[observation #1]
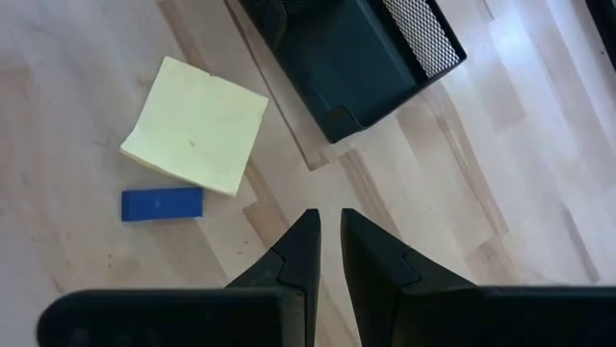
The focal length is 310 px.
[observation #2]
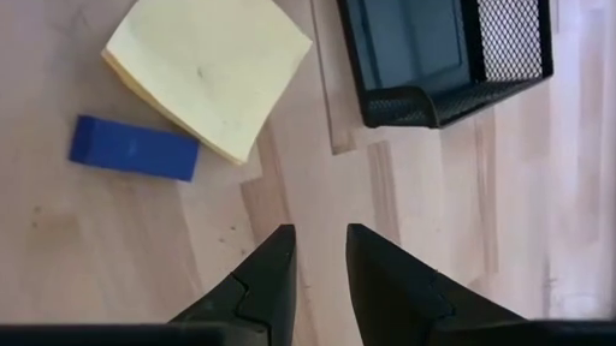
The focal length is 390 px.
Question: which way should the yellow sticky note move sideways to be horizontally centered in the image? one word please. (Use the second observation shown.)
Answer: Right.

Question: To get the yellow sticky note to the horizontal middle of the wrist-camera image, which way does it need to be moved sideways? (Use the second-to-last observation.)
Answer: Right.

